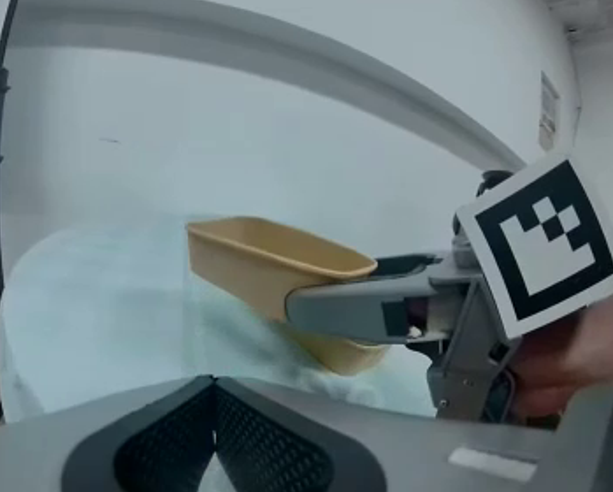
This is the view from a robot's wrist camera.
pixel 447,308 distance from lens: 14.0 cm
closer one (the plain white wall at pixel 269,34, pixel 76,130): pixel 76,130
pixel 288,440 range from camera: 6.9 cm
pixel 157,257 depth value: 46.1 cm
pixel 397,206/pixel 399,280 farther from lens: pixel 397,206
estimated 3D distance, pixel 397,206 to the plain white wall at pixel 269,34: 97.8 cm
